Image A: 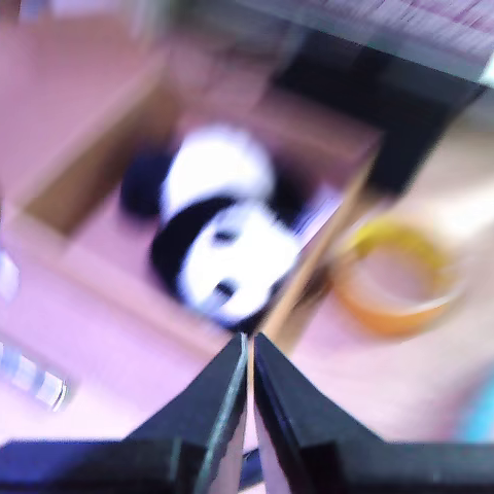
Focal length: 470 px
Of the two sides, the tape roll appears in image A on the right.
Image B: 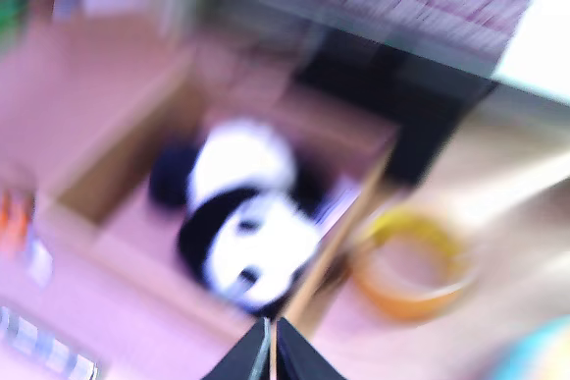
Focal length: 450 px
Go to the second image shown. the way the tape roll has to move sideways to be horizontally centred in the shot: left.
